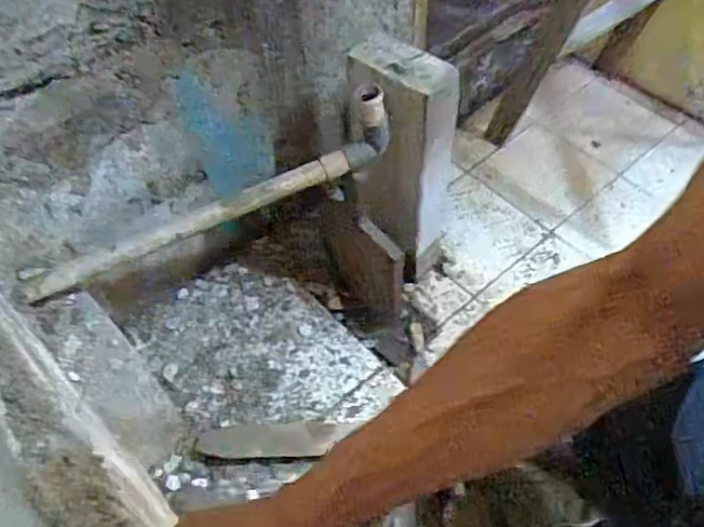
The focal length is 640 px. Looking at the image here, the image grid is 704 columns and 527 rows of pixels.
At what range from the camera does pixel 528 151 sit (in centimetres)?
192.0

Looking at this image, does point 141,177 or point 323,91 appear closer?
point 141,177

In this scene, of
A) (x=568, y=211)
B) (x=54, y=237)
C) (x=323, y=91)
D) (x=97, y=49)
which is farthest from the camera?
(x=568, y=211)

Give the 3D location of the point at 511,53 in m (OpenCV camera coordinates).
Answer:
(0.457, -0.603, 1.840)

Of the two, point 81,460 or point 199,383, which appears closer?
point 81,460

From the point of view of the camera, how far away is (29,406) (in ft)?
2.260

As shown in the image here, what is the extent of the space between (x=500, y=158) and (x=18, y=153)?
1.304 meters

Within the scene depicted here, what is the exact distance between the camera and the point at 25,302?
112.1 centimetres

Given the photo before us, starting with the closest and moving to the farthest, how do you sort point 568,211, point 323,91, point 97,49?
point 97,49 → point 323,91 → point 568,211

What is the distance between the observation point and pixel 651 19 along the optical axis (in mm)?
1737

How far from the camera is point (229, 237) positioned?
160.0 cm

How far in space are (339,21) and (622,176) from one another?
965 mm

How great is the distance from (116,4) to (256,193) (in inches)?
15.26

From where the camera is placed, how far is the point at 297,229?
5.336ft

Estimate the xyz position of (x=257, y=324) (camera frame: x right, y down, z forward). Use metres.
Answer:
(-0.228, 0.147, 1.544)

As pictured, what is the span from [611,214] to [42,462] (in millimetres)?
1586

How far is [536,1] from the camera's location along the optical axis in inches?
78.72

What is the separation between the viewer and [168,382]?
1465 millimetres

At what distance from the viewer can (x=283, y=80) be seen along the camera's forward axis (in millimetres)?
1393

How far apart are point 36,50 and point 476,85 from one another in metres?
1.249

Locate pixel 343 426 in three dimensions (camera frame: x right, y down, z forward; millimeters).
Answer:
(-17, 351, 1384)

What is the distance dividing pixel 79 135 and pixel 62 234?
0.217m
